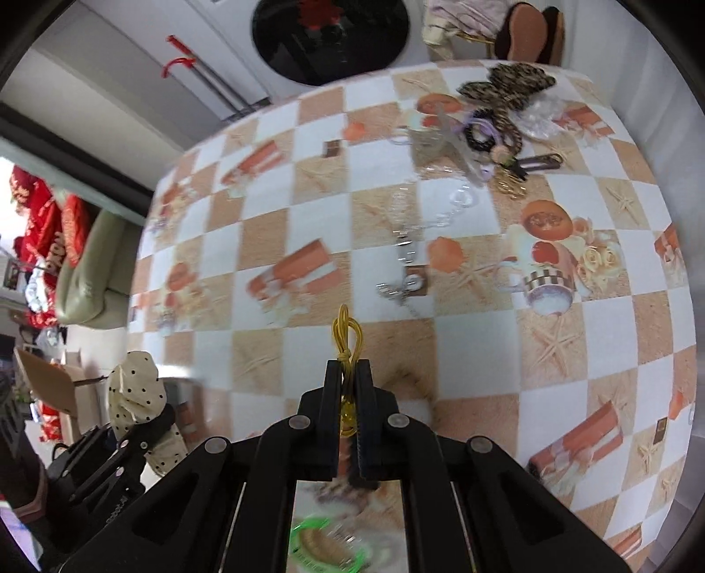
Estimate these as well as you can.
In camera coordinates, the spot at pixel (546,453) has a depth of 14.6cm.
The scene depth at the spot at pixel (280,374) is 23.6cm.
Relative to the camera, the spot at pixel (395,377) sits at a depth of 20.3cm.
The actual distance between the spot at pixel (455,308) and the spot at pixel (516,358) is close to 6.3cm.
Measured from the camera, the spot at pixel (274,188) is 28.5cm away.
The photo places the spot at pixel (455,308) at a depth of 19.8cm.
Between the spot at pixel (546,453) and the spot at pixel (274,188), the distance is 37.3cm.
Along the camera's viewing axis, the spot at pixel (516,358) is 17.4cm out.
